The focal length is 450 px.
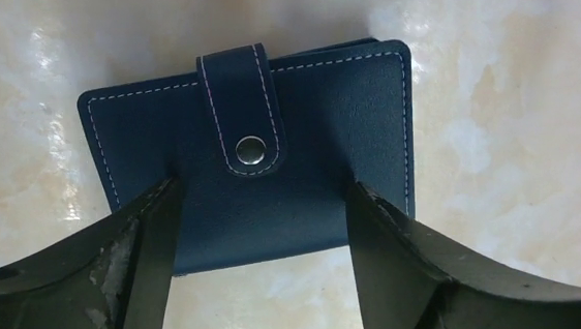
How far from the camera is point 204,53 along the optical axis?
0.15 m

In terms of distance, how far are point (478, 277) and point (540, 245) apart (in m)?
0.15

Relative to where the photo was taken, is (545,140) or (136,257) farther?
(545,140)

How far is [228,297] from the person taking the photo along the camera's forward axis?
7.56 inches

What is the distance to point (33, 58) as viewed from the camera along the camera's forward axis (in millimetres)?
140

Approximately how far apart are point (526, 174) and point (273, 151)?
0.356 feet

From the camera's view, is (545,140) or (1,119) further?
(545,140)

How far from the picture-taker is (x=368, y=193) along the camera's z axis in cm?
12.9

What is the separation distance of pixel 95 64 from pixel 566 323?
0.14m

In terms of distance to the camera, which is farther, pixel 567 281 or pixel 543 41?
pixel 567 281

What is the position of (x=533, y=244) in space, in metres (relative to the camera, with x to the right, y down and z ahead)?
(0.103, 0.034, 0.198)

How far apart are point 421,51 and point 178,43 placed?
8.3cm

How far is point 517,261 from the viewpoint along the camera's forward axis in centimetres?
20.1

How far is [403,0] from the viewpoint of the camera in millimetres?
147

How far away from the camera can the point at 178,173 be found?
0.470 feet

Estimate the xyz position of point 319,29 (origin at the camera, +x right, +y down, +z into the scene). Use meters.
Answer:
(0.010, -0.045, 0.148)

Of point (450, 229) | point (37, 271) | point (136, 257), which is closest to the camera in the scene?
point (37, 271)

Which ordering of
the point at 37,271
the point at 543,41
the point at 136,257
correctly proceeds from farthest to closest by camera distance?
the point at 543,41, the point at 136,257, the point at 37,271

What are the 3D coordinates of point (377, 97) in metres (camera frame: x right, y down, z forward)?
(0.026, -0.021, 0.138)

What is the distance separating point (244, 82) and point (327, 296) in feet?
0.36

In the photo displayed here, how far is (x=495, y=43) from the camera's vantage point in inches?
6.20

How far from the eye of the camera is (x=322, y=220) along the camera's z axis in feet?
0.52

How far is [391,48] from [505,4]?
51 mm
